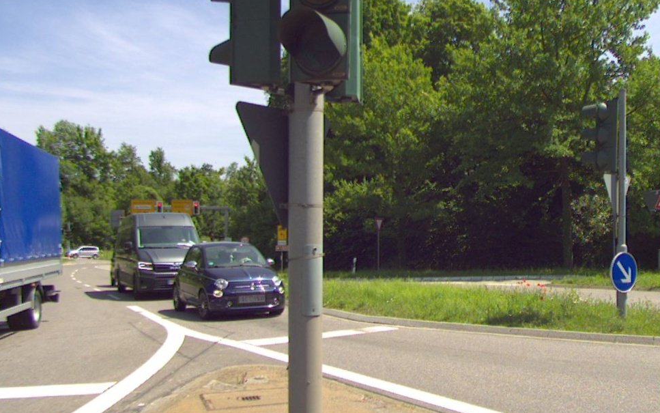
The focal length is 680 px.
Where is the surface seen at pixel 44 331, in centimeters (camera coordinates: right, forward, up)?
(-486, 1197, -207)

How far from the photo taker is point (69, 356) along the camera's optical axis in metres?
8.87

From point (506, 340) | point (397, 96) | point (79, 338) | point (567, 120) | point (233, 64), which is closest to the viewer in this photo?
point (233, 64)

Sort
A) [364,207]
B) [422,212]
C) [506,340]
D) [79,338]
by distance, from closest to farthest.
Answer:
[506,340], [79,338], [422,212], [364,207]

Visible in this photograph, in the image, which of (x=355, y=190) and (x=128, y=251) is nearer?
(x=128, y=251)

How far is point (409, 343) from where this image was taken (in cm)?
927

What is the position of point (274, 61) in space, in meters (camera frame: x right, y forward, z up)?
(-0.32, 4.07, 0.82)

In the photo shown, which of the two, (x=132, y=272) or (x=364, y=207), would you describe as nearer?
(x=132, y=272)

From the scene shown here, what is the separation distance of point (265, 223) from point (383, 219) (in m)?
20.7

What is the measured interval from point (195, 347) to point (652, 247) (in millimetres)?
33529

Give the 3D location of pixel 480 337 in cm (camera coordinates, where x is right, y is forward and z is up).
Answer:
(222, 969, -185)

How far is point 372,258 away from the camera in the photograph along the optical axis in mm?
45337

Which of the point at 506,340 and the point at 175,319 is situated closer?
the point at 506,340

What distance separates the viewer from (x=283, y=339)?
9868mm

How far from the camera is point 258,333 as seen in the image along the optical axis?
1060 cm

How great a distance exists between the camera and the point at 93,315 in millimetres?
14646

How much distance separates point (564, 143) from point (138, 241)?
16476mm

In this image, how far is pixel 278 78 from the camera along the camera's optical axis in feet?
14.2

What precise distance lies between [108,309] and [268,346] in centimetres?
824

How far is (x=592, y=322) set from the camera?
986 centimetres

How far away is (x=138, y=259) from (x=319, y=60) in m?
16.4

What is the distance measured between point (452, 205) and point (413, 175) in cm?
489

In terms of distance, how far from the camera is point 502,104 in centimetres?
3179
